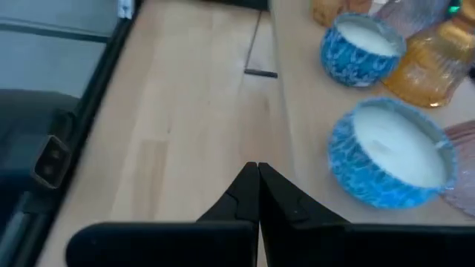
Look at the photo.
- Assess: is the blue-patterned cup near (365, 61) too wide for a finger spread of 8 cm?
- No.
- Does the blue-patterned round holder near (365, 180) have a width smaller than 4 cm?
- No.
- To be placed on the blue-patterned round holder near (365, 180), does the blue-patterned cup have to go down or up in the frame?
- Down.
